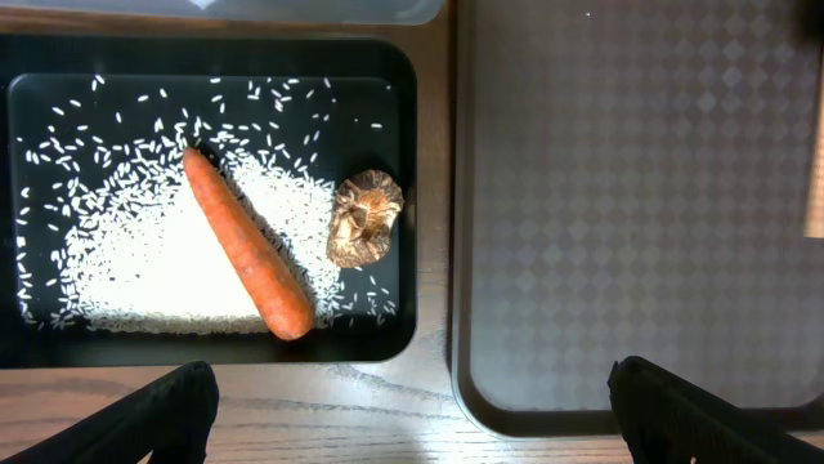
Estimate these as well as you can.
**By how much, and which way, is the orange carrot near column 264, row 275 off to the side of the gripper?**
left by 9.1 centimetres

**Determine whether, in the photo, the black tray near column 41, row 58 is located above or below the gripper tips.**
above

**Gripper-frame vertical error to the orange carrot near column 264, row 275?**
down by 6.2 centimetres

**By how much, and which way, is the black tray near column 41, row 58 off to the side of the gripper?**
left by 22.7 centimetres

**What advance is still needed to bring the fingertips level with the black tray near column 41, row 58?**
20.1 centimetres

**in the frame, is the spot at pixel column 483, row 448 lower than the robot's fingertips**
yes

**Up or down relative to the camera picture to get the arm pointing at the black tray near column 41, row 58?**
up

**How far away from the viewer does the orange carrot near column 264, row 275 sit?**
25.3 centimetres

